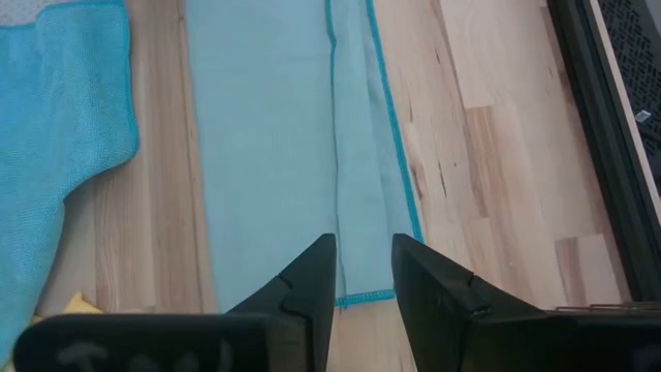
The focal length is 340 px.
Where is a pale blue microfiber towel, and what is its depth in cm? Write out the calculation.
Position in the image: (306, 175)
Edge pixels: (202, 159), (400, 138)
Apparent size = √((400 − 202)² + (159 − 138)²) = 199 px
Physical size ≈ 16.0 cm
Depth = focal length × physical size ÷ apparent size = 340 × 16.0 ÷ 199 = 27.3 cm
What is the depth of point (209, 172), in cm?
26.6
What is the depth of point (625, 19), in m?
0.60
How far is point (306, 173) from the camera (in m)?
0.27
